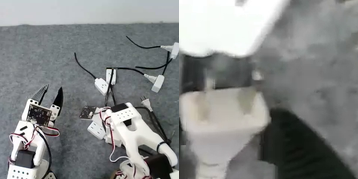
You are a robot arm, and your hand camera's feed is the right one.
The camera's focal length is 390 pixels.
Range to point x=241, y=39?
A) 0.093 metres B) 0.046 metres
A)
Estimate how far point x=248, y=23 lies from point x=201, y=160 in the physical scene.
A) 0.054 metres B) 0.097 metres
A)
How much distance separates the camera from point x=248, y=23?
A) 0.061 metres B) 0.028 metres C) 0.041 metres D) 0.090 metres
D)
